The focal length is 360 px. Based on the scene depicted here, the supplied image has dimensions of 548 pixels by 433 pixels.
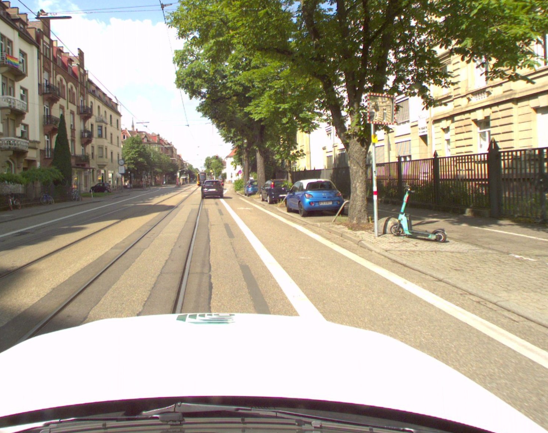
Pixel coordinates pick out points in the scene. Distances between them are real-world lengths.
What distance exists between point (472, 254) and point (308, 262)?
3.16m

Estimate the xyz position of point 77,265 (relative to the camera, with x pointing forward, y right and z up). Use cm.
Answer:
(614, -362, -91)

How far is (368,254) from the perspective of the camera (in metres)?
7.90

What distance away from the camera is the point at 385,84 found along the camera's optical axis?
10935 millimetres

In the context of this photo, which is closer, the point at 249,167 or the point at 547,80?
the point at 547,80

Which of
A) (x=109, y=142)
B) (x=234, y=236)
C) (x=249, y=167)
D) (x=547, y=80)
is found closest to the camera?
(x=234, y=236)

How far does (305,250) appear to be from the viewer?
8.04 metres

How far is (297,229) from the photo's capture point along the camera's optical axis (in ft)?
36.4

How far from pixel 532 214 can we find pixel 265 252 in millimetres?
9084

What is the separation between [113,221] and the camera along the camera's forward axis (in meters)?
13.1

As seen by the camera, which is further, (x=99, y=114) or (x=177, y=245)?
(x=99, y=114)

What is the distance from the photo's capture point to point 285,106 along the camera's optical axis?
58.0 feet

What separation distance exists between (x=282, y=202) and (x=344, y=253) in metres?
13.3

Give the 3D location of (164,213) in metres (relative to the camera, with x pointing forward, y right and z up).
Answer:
(16.29, -5.21, 0.11)

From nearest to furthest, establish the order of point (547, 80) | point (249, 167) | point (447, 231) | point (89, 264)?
1. point (89, 264)
2. point (447, 231)
3. point (547, 80)
4. point (249, 167)

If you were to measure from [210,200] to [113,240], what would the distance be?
57.4 feet

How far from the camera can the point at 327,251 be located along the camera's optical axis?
8.02 metres

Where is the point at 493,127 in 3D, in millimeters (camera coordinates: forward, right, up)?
(20130, 10536, 4467)

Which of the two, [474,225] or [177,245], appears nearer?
[177,245]

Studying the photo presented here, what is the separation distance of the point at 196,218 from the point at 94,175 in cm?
4508

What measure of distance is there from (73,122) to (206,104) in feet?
80.1

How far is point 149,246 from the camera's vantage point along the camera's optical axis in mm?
8031

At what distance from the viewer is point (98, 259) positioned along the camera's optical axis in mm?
6589
